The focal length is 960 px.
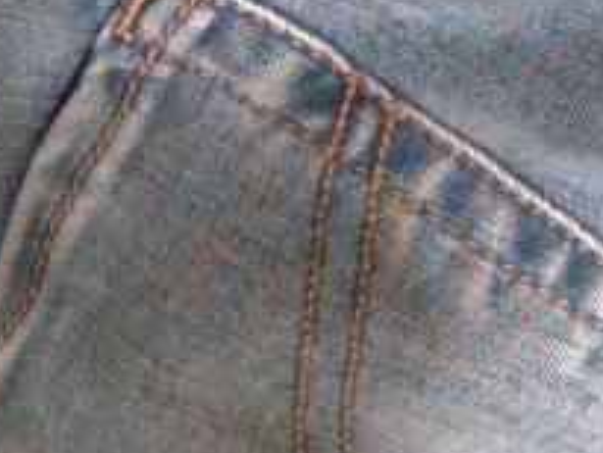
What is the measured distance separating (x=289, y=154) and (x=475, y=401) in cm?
4.6

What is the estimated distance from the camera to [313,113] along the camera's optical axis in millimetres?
123

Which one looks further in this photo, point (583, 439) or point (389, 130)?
point (583, 439)

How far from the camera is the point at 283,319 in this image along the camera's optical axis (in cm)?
13.6

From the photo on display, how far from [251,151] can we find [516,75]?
35 millimetres

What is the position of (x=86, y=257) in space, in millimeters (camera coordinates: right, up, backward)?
(-29, -4, -127)

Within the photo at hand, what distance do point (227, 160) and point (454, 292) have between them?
0.035 m

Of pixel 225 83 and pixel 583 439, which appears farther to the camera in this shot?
pixel 583 439

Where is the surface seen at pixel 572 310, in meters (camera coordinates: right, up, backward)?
(0.035, -0.011, -0.134)

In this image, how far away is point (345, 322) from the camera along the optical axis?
13.6 cm

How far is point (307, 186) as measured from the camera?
5.02 inches

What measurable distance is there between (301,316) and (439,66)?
40 mm

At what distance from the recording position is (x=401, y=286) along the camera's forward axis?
0.132 m

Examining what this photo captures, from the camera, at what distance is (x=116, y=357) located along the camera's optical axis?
134 mm

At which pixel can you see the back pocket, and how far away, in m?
(427, 369), 0.139 m

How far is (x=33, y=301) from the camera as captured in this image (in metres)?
0.128

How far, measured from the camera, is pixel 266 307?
0.135 meters
